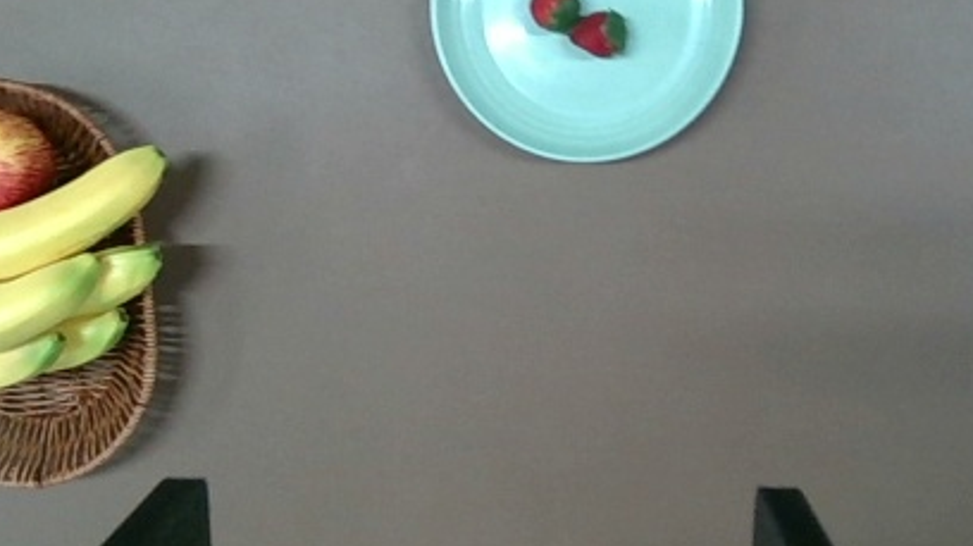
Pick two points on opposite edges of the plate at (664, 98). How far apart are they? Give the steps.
Actual size ≈ 20.0 cm
Edges: (430, 5), (742, 5)
Size in pixels = 742 − 430 = 312 px
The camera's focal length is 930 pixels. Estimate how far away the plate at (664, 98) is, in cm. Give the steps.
Distance = focal length × actual size / size in pixels = 930 × 20.0 / 312 = 59.6 cm
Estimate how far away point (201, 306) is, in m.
0.644
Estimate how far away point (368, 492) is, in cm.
64.9
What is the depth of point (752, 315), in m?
0.624
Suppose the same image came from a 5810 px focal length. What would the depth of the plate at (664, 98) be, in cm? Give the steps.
Distance = focal length × actual size / size in pixels = 5810 × 20.0 / 312 = 372.4 cm
